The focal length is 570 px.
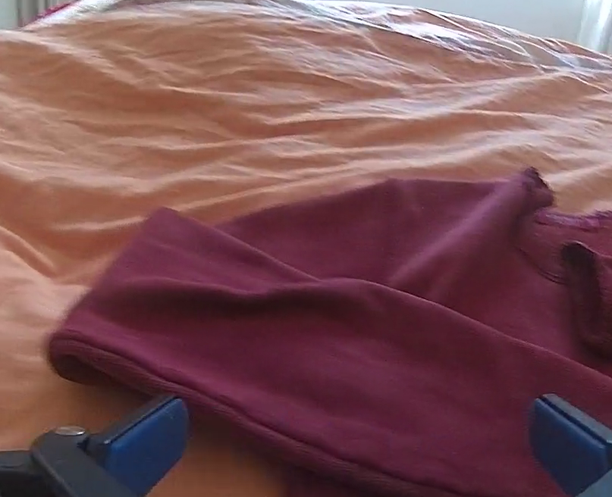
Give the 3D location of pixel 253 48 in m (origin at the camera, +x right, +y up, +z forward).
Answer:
(-0.053, 0.195, 0.529)

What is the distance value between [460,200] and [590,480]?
0.880ft

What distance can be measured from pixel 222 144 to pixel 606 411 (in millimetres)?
327

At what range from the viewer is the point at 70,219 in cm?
35.9

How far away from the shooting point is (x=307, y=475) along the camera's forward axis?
0.210 m

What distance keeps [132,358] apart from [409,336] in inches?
5.07

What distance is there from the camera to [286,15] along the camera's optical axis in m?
0.594

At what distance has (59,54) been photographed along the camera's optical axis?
1.655 feet

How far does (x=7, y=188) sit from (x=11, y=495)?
0.332 m

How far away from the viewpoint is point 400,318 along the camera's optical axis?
27.1cm

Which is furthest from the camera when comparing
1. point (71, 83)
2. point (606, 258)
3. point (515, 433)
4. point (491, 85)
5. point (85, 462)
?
point (491, 85)

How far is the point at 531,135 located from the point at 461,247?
0.253 metres

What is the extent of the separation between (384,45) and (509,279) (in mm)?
397

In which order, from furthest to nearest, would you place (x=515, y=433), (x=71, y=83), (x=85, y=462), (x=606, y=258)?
(x=71, y=83)
(x=606, y=258)
(x=515, y=433)
(x=85, y=462)

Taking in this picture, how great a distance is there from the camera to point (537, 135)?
50.5 centimetres

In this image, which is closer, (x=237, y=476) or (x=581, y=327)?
(x=237, y=476)

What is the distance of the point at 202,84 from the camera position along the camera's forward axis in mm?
493

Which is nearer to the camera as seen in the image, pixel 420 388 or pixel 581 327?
pixel 420 388

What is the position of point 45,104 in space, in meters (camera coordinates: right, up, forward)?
(-0.237, 0.129, 0.464)

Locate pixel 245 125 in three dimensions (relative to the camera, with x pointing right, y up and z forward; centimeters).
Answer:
(-5.1, 10.1, 46.1)

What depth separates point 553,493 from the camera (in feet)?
0.686

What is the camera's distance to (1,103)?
1.466 feet

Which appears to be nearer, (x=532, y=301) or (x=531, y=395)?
(x=531, y=395)
